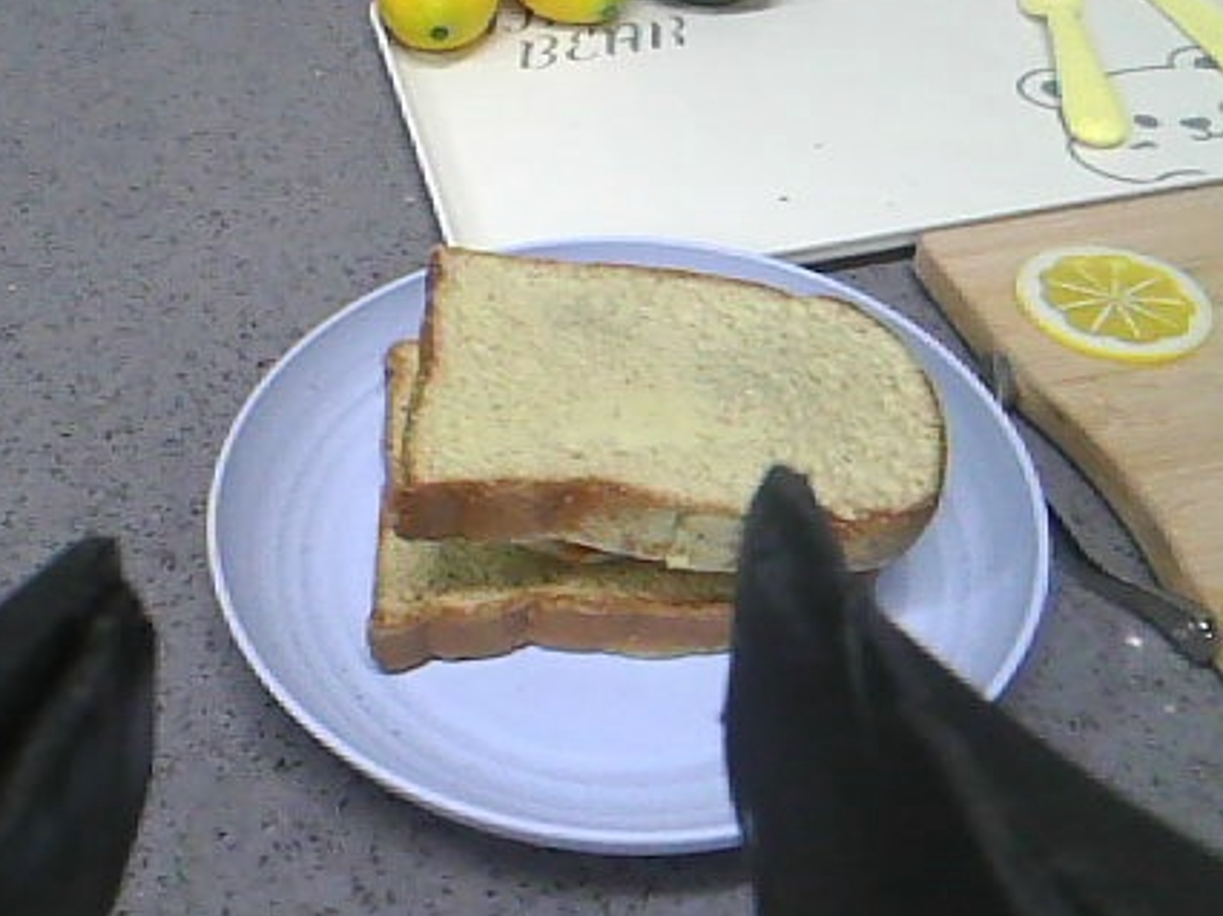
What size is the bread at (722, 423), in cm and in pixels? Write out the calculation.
Real span ≈ 13.8 cm
Edges: (418, 389), (943, 449)
Apparent span = sqrt((943 - 418)^2 + (449 - 389)^2) = 528 px
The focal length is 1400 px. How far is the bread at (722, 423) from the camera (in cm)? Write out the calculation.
Distance from the camera = focal length * real span / apparent span = 1400 * 13.8 / 528 = 36.6 cm
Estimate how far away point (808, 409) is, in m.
0.376
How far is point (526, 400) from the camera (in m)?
0.369
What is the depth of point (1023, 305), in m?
0.455
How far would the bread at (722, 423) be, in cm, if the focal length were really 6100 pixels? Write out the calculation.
Distance from the camera = focal length * real span / apparent span = 6100 * 13.8 / 528 = 159.4 cm
